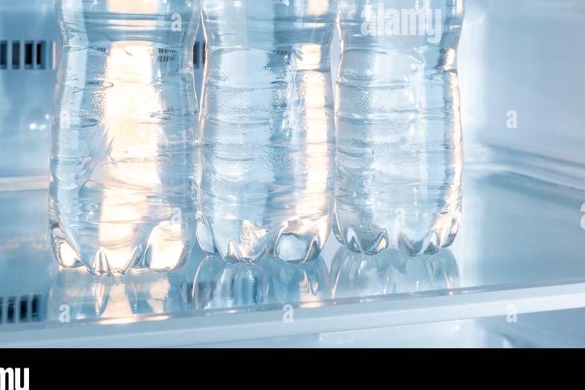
The camera sees the plastic water bottle at pixel (127, 18) at a depth of 29.6 in.
The camera sees the bottle base at pixel (125, 250) at a depth of 28.5 in.
The camera sees the refrigerator vent slot at pixel (4, 55) at a depth of 35.7 in.
The camera sees the surface at (259, 85) at a depth of 30.2 in.
The camera sees the surface at (200, 250) at a depth of 29.9 in.
The camera sees the surface at (112, 192) at a depth of 29.0 in.
